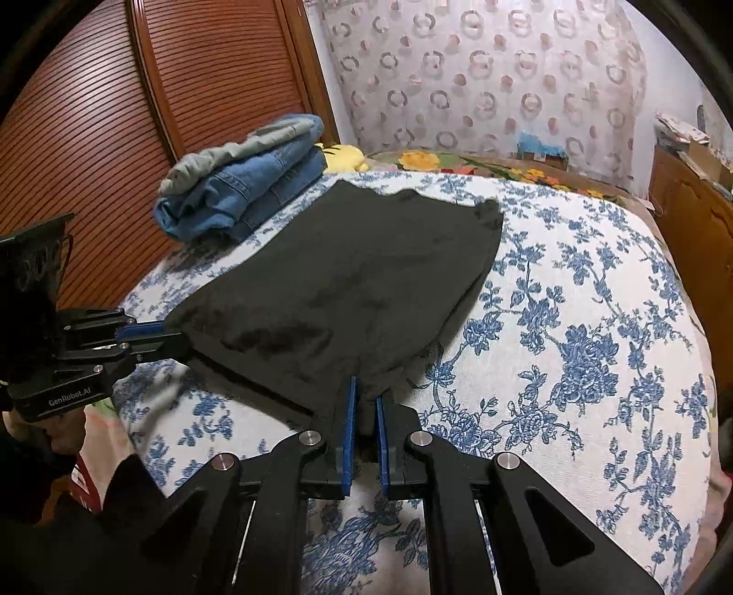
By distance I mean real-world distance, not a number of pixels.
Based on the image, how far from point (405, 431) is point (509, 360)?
0.109 meters

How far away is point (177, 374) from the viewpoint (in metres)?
0.214

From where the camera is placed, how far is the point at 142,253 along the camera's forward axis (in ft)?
2.268

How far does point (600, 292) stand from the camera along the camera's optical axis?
183 millimetres

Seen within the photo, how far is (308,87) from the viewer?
1.020m

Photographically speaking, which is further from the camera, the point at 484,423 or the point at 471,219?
the point at 471,219

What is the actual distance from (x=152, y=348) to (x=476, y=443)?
20.7cm

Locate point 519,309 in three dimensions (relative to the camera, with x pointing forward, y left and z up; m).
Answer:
(0.189, -0.114, 0.003)

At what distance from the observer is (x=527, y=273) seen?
21.4 cm

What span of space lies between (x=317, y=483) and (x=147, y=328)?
0.170 meters

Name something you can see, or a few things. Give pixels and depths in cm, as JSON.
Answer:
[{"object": "bed", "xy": [596, 320], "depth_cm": 16.5}]

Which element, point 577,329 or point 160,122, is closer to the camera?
point 577,329

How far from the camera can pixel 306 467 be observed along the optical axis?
72mm

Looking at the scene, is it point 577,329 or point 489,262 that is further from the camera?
point 489,262

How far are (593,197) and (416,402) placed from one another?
1.207 meters

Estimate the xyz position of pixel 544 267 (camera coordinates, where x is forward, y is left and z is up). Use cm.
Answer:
(21.6, -16.1, 4.1)

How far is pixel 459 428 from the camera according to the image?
142mm

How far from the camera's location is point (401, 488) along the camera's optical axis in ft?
0.213
